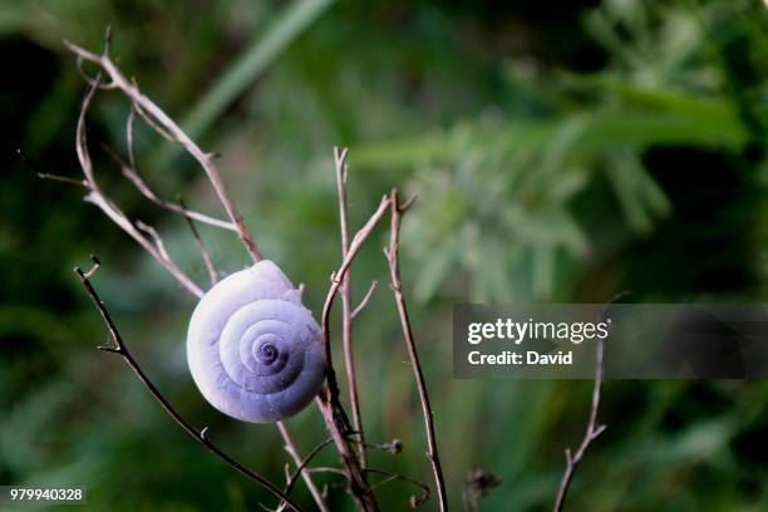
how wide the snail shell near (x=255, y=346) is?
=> ~0.6 in
